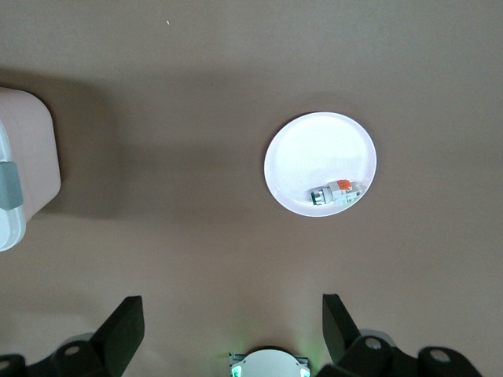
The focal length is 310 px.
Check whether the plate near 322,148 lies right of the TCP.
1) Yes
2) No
1

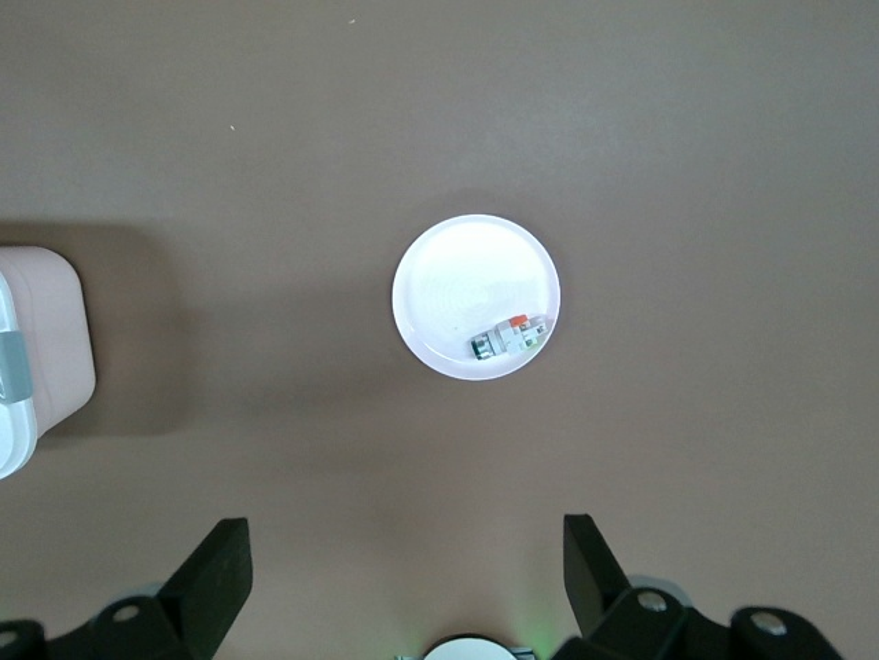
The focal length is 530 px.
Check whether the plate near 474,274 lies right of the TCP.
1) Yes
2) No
1

